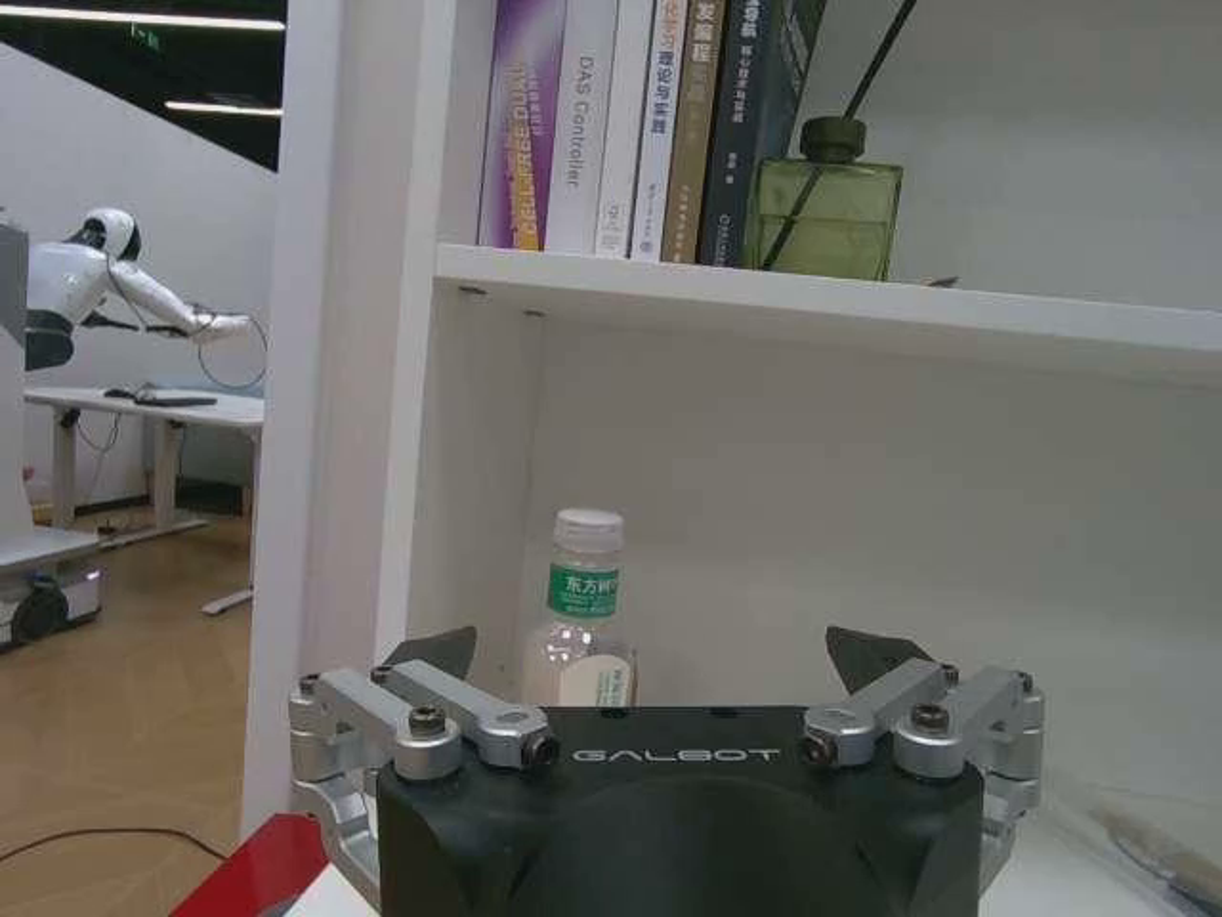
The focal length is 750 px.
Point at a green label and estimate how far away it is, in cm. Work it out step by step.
Pixel: (579, 593)
Edge pixels: (548, 588), (616, 597)
Size in pixels = √((616 − 548)² + (597 − 588)²) = 69 px
Actual size ≈ 4.0 cm
Depth = focal length × actual size ÷ size in pixels = 750 × 4.0 ÷ 69 = 43.5 cm
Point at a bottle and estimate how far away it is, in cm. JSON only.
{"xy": [575, 667], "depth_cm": 41.8}
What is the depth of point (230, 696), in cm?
214.5
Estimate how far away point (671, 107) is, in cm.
42.5
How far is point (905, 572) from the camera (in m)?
0.609
